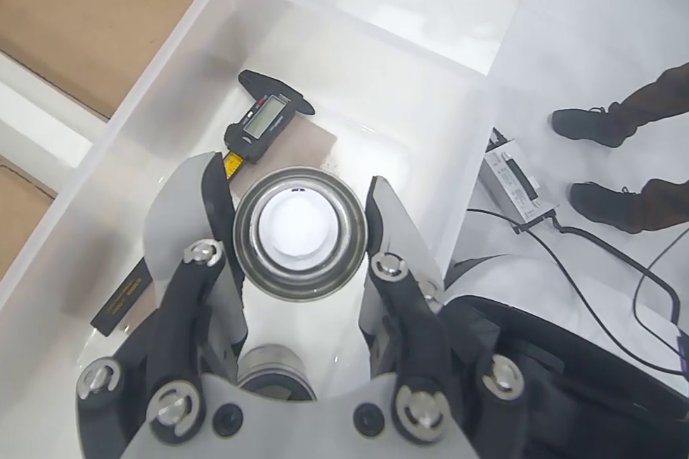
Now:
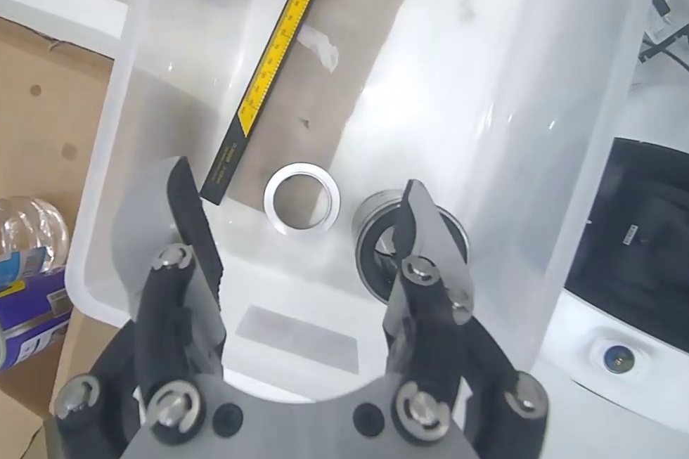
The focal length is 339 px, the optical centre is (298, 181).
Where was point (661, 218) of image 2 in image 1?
[530, 378]
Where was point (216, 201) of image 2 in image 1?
[106, 332]
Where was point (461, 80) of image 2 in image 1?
hidden
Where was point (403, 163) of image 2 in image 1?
[287, 321]
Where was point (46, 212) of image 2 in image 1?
out of view
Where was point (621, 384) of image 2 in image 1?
out of view
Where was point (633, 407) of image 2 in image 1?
out of view
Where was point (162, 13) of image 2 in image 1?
[102, 173]
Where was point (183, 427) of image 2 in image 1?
on the gripper
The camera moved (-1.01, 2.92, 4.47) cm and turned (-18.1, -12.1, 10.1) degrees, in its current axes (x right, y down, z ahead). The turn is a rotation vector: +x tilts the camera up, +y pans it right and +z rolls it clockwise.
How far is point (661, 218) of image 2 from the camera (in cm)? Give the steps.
Same point in image 1: (530, 378)
Lens distortion: too large to triangulate
Depth ≈ 57.5 cm
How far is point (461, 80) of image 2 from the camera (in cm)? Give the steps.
Same point in image 1: hidden, so can't triangulate
Depth ≈ 21.1 cm
